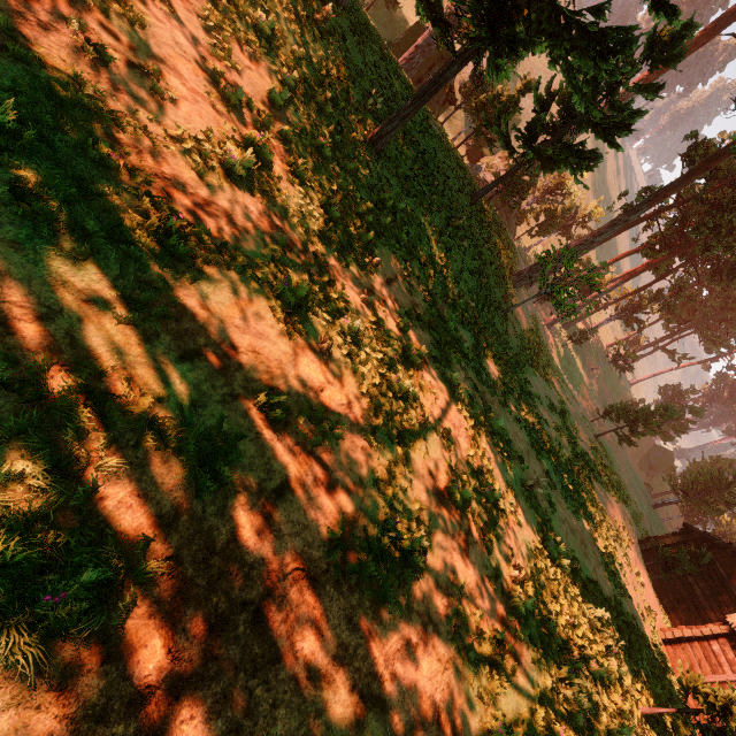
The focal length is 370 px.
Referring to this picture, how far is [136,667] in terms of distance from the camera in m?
2.96

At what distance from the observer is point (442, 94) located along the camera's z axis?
32.5 metres

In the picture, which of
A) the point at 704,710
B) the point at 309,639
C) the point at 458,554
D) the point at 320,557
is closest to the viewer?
the point at 309,639

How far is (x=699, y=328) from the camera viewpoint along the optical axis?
2066 inches

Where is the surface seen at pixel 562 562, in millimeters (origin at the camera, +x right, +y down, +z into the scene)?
(5715, 5715, 10789)

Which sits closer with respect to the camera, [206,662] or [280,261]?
[206,662]

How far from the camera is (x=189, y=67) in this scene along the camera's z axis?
7.64 meters

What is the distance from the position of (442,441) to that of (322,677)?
5.62 meters

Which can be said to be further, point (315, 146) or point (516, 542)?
point (315, 146)

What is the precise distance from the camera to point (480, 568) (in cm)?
756

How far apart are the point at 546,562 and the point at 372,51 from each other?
68.9 feet

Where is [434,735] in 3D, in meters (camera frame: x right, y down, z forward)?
(0.87, 4.81, 4.82)

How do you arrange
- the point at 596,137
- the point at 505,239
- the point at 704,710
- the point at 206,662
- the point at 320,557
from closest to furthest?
the point at 206,662
the point at 320,557
the point at 704,710
the point at 596,137
the point at 505,239

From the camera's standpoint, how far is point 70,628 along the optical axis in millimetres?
2682

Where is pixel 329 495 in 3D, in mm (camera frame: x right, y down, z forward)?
(-565, 1864, 5398)

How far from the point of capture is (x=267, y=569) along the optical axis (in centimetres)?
417

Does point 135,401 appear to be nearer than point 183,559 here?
No

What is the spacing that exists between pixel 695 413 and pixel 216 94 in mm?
54207

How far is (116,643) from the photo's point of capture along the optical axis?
293 centimetres

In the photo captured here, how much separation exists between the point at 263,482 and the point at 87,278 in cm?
311

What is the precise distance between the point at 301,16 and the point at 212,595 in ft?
52.7

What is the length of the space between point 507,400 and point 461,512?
8849 mm

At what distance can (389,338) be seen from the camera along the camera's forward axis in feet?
31.1
